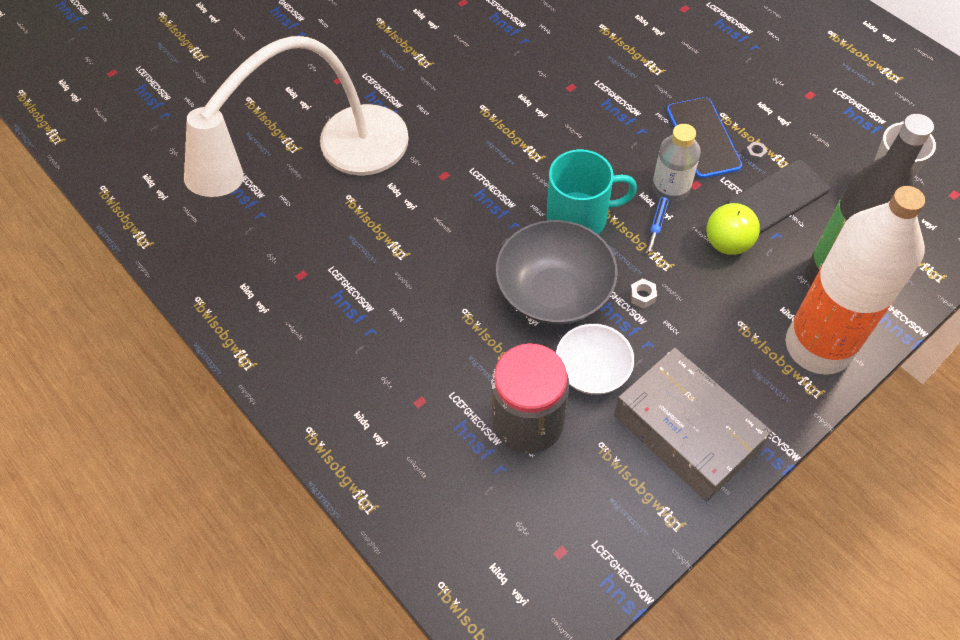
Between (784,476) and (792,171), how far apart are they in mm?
467

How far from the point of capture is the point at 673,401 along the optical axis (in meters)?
1.12

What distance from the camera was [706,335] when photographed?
4.015 ft

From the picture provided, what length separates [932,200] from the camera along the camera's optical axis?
4.344ft

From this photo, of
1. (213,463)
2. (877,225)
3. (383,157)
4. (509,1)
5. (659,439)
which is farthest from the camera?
(213,463)

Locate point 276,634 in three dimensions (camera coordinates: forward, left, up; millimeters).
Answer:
(1775, 388, -599)

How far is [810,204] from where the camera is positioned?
1326mm

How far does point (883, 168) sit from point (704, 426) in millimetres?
358

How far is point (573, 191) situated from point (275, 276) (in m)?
0.44

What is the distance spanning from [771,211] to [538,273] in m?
0.34

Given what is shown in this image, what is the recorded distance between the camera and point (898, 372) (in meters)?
2.02

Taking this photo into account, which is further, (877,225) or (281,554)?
(281,554)

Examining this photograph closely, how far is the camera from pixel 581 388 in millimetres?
1155

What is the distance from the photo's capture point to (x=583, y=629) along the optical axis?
3.415 feet

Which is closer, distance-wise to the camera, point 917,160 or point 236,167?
point 236,167

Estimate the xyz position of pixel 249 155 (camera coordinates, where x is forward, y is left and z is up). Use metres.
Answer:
(1.395, 0.345, 0.246)

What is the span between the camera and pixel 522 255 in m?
1.27
